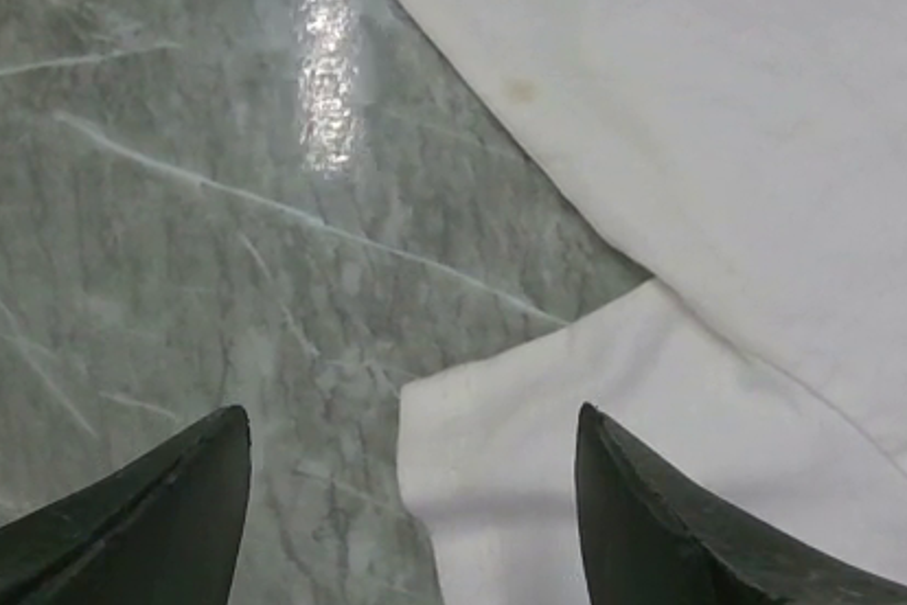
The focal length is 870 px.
Compared with the jaws, the cream cloth near 816,66 is off to the right.
The forward offset of the cream cloth near 816,66 from the gripper's fingertips along the gripper's axis is 13.2 centimetres.
